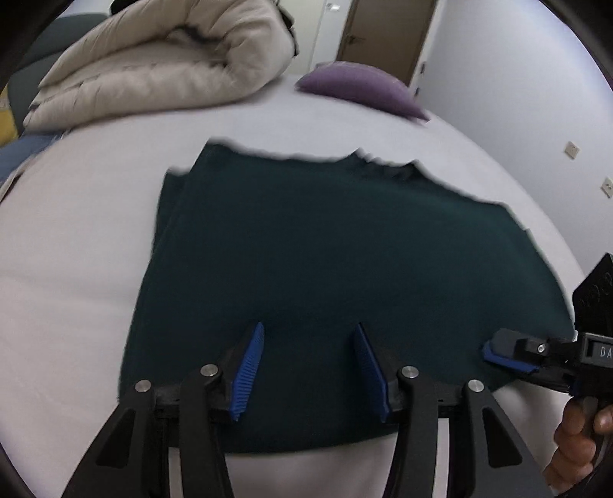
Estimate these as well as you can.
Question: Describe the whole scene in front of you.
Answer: A dark greenish cloth, loosely folded, is spread on a bed with a pale sheet, and black gripper jaws with blue pads reach in from the bottom and right, where a person's fingers are also visible. Behind the cloth are a bunched-up beige quilt and a purple pillow. Further back there is a pale wall with outlets or switches and a brown door.

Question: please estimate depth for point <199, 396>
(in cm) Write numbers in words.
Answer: Seven centimetres

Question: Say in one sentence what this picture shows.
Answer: A dark piece of folded cloth lies on a pale bed in front of black gripper jaws with blue pads.

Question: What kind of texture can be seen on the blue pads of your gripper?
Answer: The blue pads have a ribbed texture of fine ridges.

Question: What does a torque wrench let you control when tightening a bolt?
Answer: How much turning force is applied

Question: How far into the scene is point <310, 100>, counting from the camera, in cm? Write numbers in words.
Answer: Forty-eight centimetres

